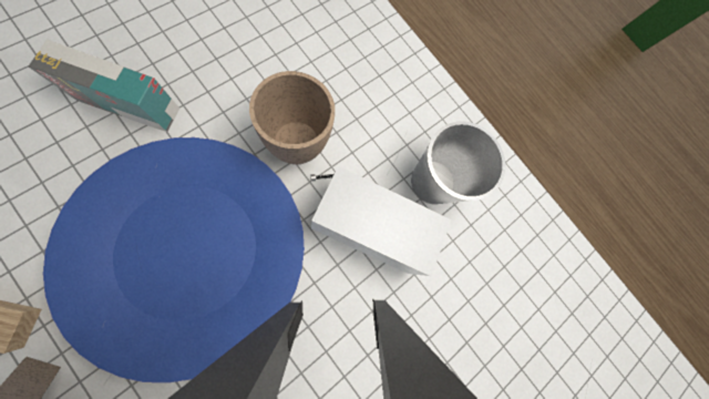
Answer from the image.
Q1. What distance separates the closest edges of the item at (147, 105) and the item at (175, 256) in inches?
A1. 0.5

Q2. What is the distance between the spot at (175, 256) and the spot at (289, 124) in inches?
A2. 6.6

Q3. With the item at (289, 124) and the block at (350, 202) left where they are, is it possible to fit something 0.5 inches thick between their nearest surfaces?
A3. Yes

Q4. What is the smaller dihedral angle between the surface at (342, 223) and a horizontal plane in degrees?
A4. 0

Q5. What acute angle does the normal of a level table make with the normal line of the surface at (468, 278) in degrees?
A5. 0

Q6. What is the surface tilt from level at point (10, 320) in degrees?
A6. 1

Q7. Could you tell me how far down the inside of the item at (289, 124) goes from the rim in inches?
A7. 2.7

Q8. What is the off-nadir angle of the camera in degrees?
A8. 15

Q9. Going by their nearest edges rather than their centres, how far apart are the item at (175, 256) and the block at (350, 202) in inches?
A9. 0.3

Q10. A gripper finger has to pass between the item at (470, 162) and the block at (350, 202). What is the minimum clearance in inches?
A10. 0.7

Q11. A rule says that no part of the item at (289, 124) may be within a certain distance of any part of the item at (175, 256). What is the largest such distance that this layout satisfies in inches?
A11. 0.5

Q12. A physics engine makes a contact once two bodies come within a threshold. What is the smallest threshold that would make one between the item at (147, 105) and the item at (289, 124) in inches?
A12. 3.6

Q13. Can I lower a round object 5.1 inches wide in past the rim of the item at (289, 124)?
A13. No

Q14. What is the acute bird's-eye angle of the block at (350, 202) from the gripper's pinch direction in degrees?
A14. 26

